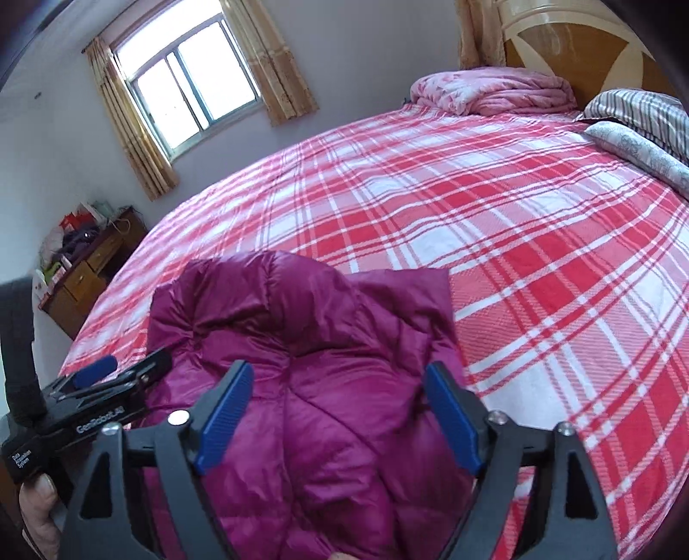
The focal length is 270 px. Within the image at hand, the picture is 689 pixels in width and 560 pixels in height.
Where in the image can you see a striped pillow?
(641, 113)

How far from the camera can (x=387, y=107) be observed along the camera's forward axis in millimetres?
1595

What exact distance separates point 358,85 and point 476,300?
2013 mm

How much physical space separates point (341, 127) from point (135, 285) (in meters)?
1.015

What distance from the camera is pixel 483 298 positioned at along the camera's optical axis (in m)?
0.173

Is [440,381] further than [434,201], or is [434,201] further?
[434,201]

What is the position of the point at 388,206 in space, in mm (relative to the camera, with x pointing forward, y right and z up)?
(319, 67, 112)

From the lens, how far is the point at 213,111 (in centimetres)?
158.2

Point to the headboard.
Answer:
(572,48)

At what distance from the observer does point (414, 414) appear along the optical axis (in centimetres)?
12.6

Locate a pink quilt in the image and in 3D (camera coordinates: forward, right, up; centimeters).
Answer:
(491, 93), at (50.0, 45.5, 58.9)

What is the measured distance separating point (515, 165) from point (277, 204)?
1.379 feet

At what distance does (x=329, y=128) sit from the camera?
1.700 m

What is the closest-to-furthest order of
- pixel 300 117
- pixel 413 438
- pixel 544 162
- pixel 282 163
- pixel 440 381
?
pixel 440 381, pixel 413 438, pixel 544 162, pixel 282 163, pixel 300 117

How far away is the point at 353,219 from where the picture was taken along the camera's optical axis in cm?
32.5

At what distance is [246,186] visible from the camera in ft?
2.474

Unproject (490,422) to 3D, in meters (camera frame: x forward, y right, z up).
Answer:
(0.064, 0.047, -0.039)

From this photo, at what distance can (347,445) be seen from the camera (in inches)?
4.46

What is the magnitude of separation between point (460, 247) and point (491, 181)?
15.3 cm

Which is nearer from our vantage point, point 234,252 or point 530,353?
point 530,353
